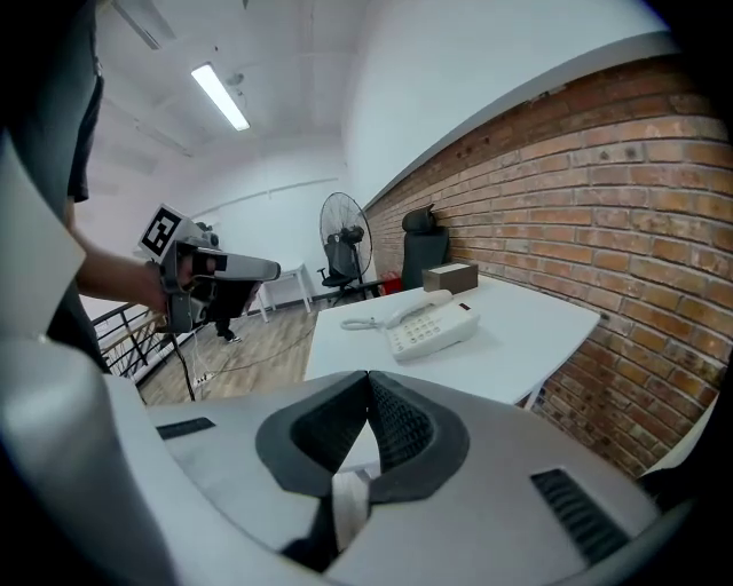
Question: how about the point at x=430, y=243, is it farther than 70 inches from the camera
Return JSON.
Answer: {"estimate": false}

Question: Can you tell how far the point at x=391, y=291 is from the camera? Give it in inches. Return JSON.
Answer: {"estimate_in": 71.1}

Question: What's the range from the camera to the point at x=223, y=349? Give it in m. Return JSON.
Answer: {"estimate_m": 1.964}

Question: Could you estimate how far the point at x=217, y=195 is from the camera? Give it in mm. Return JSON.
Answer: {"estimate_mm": 2382}

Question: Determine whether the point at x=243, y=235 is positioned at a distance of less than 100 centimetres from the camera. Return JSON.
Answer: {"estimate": false}

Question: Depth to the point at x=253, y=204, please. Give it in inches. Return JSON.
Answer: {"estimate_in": 102.4}

